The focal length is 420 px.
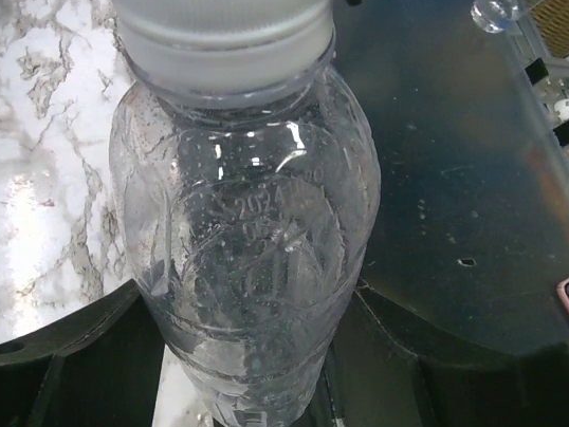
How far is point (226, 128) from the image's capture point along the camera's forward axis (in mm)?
63

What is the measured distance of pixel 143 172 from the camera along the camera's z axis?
0.071m

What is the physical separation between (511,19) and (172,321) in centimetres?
74.6

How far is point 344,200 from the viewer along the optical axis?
0.077 meters

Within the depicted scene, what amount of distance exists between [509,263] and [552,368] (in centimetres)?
50.8

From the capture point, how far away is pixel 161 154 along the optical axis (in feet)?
0.222

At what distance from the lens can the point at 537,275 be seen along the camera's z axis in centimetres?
49.3

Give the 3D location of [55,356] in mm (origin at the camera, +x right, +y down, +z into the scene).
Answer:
(-38, 24, 66)

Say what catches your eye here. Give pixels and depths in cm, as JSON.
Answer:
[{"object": "bottle", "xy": [244, 245], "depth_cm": 6.9}, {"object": "dark shelf", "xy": [456, 171], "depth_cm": 51.1}]

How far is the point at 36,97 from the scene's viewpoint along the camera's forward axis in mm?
351

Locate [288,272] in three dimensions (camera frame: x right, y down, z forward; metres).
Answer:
(0.001, 0.010, 0.073)

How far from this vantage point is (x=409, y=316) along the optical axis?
95 mm

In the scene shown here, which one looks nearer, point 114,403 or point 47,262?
point 114,403

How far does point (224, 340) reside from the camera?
81mm

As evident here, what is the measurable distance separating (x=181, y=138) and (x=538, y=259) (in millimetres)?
548

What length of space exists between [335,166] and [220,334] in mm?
39

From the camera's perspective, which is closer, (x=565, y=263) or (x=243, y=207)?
(x=243, y=207)

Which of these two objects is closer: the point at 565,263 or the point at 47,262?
the point at 47,262
